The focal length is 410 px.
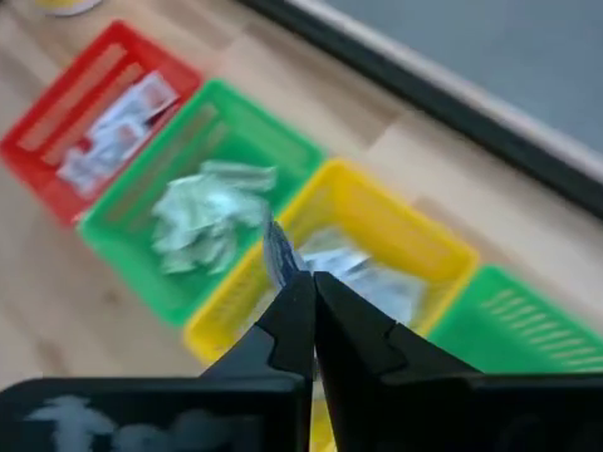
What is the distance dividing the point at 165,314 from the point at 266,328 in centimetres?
20.3

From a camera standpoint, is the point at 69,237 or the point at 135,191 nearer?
the point at 135,191

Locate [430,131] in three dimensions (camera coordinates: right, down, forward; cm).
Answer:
(10.2, -7.5, 32.9)

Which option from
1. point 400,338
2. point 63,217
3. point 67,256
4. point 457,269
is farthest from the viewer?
point 67,256

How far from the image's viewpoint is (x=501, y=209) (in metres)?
0.303

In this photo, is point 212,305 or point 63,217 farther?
point 63,217

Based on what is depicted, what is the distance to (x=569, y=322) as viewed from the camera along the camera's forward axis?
0.739ft

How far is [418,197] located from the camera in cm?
31.5

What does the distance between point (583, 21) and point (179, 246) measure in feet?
3.256

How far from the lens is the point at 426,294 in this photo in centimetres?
27.2

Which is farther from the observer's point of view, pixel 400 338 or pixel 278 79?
pixel 278 79

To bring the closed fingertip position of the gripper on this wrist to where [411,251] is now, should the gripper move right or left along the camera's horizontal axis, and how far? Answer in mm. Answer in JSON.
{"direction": "right", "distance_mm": 71}

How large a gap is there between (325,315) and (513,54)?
99.0cm

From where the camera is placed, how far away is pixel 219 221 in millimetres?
313

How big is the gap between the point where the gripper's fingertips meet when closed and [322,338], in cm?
1.9

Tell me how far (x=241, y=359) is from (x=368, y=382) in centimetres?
2.1

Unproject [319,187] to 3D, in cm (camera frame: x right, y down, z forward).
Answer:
(1.2, -2.6, 27.7)

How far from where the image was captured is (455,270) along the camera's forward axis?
0.257 meters

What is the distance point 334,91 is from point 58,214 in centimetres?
24.1

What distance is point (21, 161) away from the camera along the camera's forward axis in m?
0.323

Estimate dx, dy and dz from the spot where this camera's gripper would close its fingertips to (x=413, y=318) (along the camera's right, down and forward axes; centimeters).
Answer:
(6.5, 4.0, 15.1)

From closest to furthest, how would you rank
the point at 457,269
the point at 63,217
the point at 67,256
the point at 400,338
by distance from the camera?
1. the point at 400,338
2. the point at 457,269
3. the point at 63,217
4. the point at 67,256

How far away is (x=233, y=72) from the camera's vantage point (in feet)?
1.226

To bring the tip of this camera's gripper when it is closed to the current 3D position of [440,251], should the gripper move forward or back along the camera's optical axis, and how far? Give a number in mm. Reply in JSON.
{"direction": "forward", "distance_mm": 151}

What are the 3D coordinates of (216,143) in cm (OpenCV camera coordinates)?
(-7.2, -7.0, 34.4)

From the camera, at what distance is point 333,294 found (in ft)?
0.308

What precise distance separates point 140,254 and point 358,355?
278 millimetres
